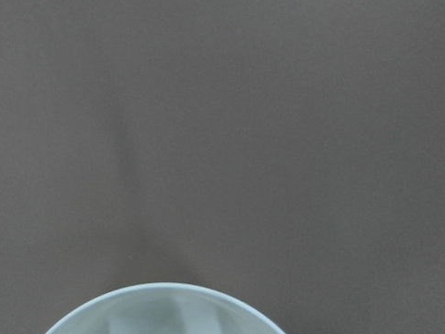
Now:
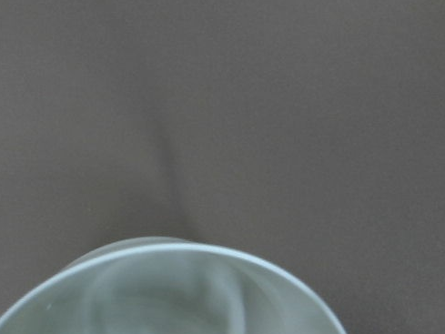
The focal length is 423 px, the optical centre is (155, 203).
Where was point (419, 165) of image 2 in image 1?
[406, 220]
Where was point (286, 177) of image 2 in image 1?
[292, 228]
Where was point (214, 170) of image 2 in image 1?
[230, 222]
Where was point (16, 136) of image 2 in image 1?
[62, 190]
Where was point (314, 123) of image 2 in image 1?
[316, 183]
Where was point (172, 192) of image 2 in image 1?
[194, 240]
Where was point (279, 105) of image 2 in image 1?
[287, 167]
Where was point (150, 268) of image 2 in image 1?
[175, 306]
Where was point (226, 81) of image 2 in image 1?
[241, 146]
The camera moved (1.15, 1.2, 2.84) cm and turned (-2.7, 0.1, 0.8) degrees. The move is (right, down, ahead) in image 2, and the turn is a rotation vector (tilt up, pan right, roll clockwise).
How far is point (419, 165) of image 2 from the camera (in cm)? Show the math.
Same point in image 1: (406, 220)
Lens distortion: small
Without the rotation = (406, 220) rotated by (2.7, -0.1, -0.8) degrees = (405, 197)
Shift in y = 197 − 165 = 32 px
Pixels from centre = 197 − 203 = -6 px
Depth = (focal length × move down − pixels from centre × move ahead) / shift = (423 × 1.2 − (-6) × 2.84) / 32 = (507.6 − (-17.04)) / 32 = 524.64 / 32 = 16.4 cm
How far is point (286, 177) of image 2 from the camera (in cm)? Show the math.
Same point in image 1: (292, 228)
Lens distortion: small
Without the rotation = (292, 228) rotated by (2.7, -0.1, -0.8) degrees = (291, 206)
Shift in y = 206 − 177 = 29 px
Pixels from centre = 206 − 203 = 3 px
Depth = (focal length × move down − pixels from centre × move ahead) / shift = (423 × 1.2 − 3 × 2.84) / 29 = (507.6 − 8.52) / 29 = 499.08 / 29 = 17.2 cm
